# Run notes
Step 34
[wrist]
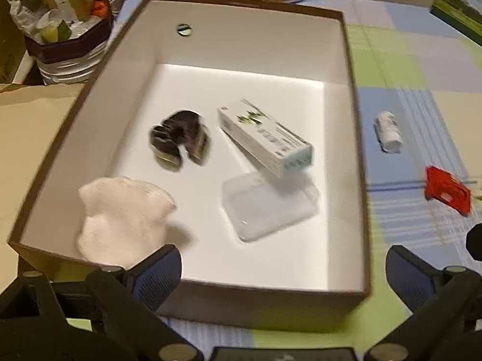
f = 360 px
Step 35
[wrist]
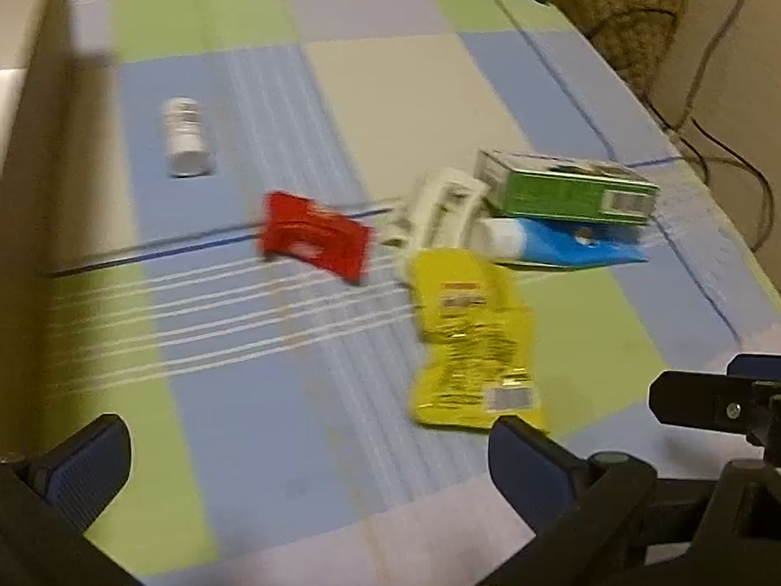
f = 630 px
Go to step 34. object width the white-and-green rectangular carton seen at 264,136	0.04 metres.
